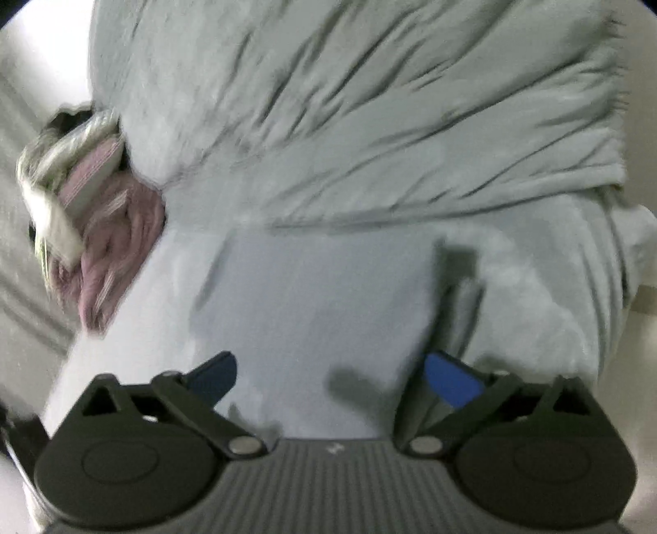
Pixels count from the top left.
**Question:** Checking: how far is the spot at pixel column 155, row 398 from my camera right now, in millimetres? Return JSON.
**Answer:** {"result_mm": 71}

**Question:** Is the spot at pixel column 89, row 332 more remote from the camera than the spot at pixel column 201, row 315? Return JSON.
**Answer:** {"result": true}

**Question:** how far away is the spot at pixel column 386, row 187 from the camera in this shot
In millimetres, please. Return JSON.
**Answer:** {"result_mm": 213}

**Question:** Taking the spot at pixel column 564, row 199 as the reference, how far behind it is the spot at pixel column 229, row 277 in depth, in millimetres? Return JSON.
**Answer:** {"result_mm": 164}

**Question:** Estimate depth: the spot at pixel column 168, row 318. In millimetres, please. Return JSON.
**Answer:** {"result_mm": 403}

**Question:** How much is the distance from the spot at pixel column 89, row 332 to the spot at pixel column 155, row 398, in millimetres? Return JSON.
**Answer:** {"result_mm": 1013}

